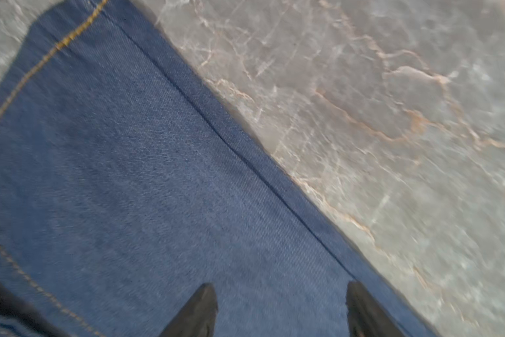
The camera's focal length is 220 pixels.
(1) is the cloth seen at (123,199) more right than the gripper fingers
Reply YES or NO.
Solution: NO
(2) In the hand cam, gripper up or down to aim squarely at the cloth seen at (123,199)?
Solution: up
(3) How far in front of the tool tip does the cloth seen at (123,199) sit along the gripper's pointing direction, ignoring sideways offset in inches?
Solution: roughly 2.1 in
